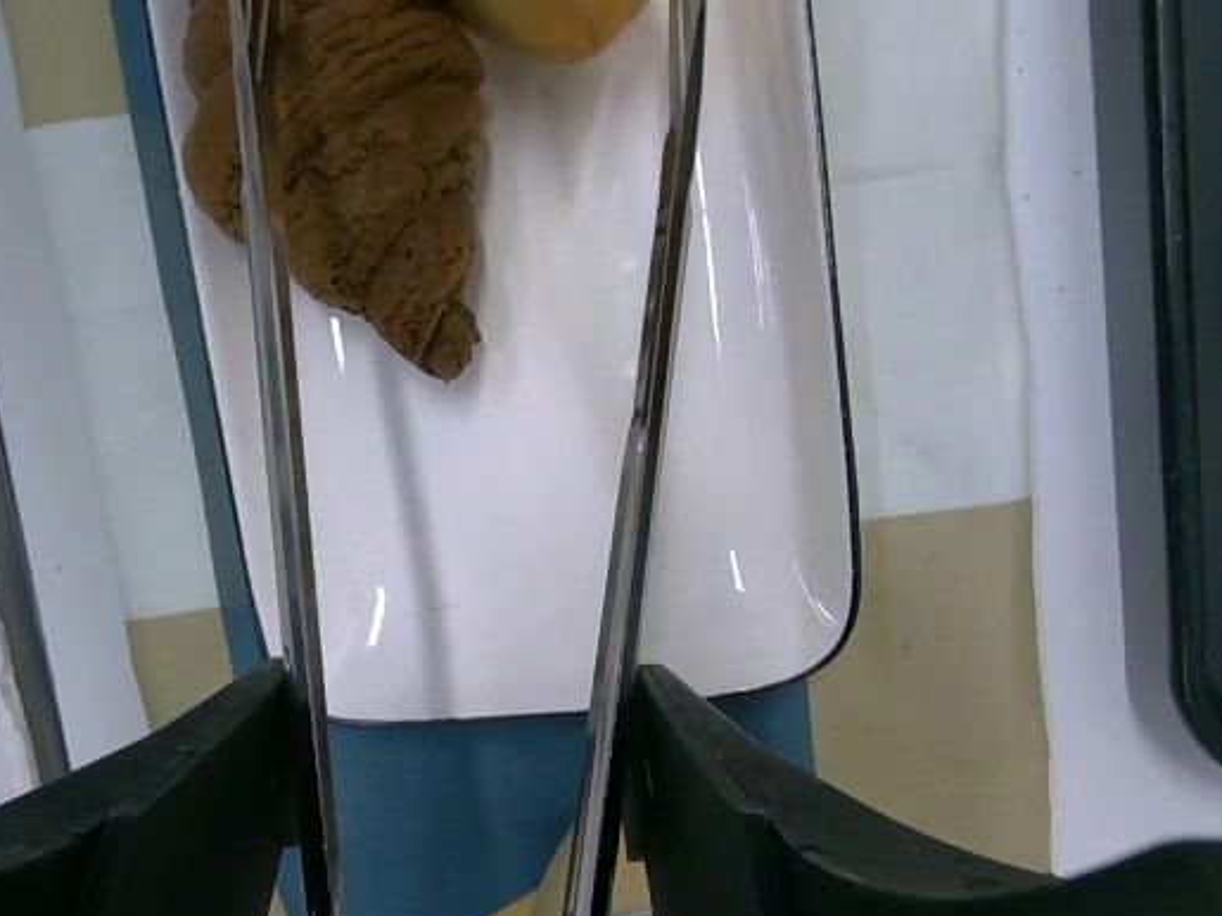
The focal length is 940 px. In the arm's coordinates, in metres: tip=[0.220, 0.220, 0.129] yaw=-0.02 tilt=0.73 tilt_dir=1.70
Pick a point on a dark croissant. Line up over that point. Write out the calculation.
Dark croissant: pixel (376, 100)
Spot straight below the gripper: (528, 580)
Error right in the image: about -0.029 m
Error up in the image: about 0.107 m
Image right, in the arm's axes = (cos(yaw), sin(yaw)) = (cos(-0.02), sin(-0.02)) = (1.000, -0.020)
Image up, in the arm's axes = (-sin(yaw), cos(yaw)) = (0.020, 1.000)
Move = error right * image right + error up * image up = -0.029 * (1.000, -0.020) + 0.107 * (0.020, 1.000) = (-0.027, 0.108) m
New position = tip + move = (0.220, 0.220) + (-0.027, 0.108) = (0.193, 0.328) m
Distance to move = sqrt((-0.027)^2 + 0.108^2) = 0.111 m
Lined up before the move (within 0.02 m)? 0.111 >= 0.02, so no
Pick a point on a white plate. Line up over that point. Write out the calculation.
White plate: pixel (461, 497)
Spot straight below the gripper: (528, 580)
Error right in the image: about -0.018 m
Error up in the image: about 0.021 m
Image right, in the arm's axes = (cos(yaw), sin(yaw)) = (cos(-0.02), sin(-0.02)) = (1.000, -0.020)
Image up, in the arm's axes = (-sin(yaw), cos(yaw)) = (0.020, 1.000)
Move = error right * image right + error up * image up = -0.018 * (1.000, -0.020) + 0.021 * (0.020, 1.000) = (-0.018, 0.021) m
New position = tip + move = (0.220, 0.220) + (-0.018, 0.021) = (0.202, 0.241) m
Distance to move = sqrt((-0.018)^2 + 0.021^2) = 0.028 m
Lined up before the move (within 0.02 m)? 0.028 >= 0.02, so no
